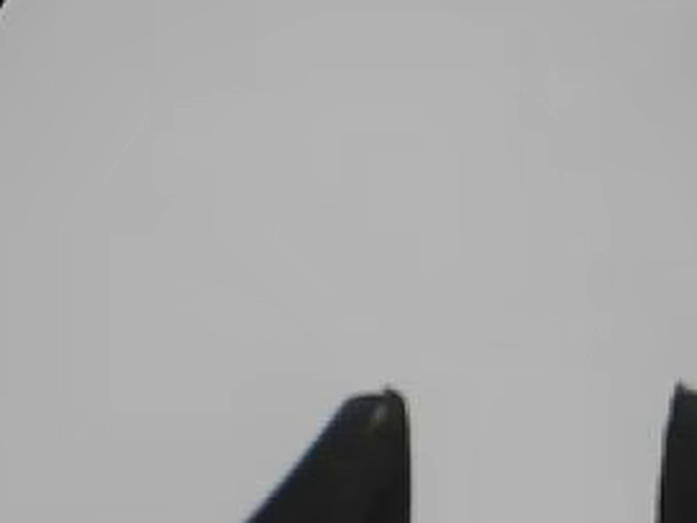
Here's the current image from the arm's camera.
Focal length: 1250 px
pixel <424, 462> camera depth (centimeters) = 40.1
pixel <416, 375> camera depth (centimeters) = 42.1
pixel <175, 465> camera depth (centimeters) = 41.3
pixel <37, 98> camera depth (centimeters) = 53.1
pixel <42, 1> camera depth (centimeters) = 57.1
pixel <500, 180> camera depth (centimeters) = 47.0
